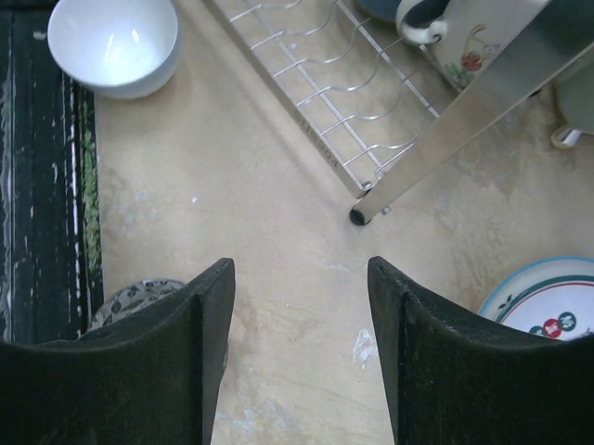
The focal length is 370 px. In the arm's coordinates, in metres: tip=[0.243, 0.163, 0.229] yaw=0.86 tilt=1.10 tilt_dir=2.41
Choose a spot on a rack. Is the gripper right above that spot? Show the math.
Rack: at (362, 92)
Going straight down, the gripper lands at: (292, 289)
Gap right in the picture ≈ 0.078 m
Gap up in the picture ≈ 0.220 m
Picture right, in the arm's axes = (cos(yaw), sin(yaw)) = (cos(0.86), sin(0.86)) = (0.652, 0.758)
Picture up, in the arm's axes = (-sin(yaw), cos(yaw)) = (-0.758, 0.652)
Move = gap right · picture right + gap up · picture up = 0.078 · (0.652, 0.758) + 0.220 · (-0.758, 0.652) = (-0.116, 0.203) m
New position = tip + move = (0.243, 0.163) + (-0.116, 0.203) = (0.127, 0.366) m
Distance to move = √((-0.116)² + 0.203²) = 0.234 m
Lined up (within 0.02 m)? 0.234 ≥ 0.02, so no
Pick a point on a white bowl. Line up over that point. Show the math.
White bowl: at (116, 46)
Going straight down, the gripper lands at: (292, 289)
Gap right in the picture ≈ -0.191 m
Gap up in the picture ≈ 0.256 m
Picture right, in the arm's axes = (cos(yaw), sin(yaw)) = (cos(0.86), sin(0.86)) = (0.652, 0.758)
Picture up, in the arm's axes = (-sin(yaw), cos(yaw)) = (-0.758, 0.652)
Move = gap right · picture right + gap up · picture up = -0.191 · (0.652, 0.758) + 0.256 · (-0.758, 0.652) = (-0.319, 0.022) m
New position = tip + move = (0.243, 0.163) + (-0.319, 0.022) = (-0.076, 0.185) m
Distance to move = √((-0.319)² + 0.022²) = 0.320 m
Lined up before the move (within 0.02 m)? 0.320 ≥ 0.02, so no
